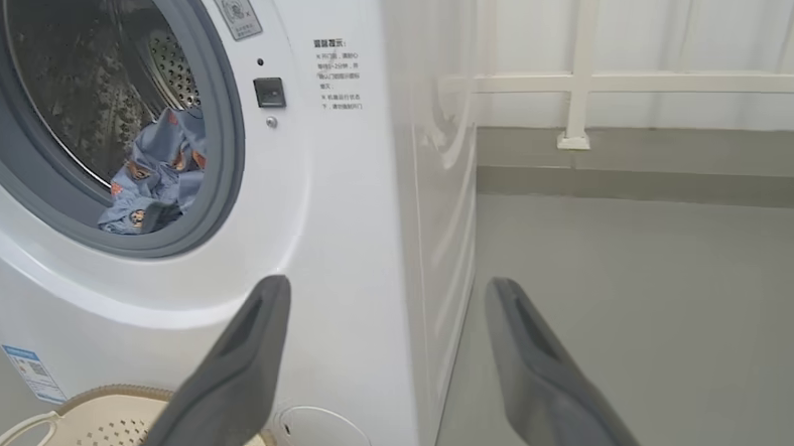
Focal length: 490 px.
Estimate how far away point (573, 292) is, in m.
0.890
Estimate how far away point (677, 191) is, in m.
1.101
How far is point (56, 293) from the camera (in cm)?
58.3
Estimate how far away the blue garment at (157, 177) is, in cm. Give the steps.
Physical size ≈ 15.6 cm
Edge pixels: (133, 234), (188, 109)
Apparent size = √((188 - 133)² + (234 - 109)²) = 137 px
Depth = focal length · physical size / apparent size = 490 · 15.6 / 137 = 55.8 cm
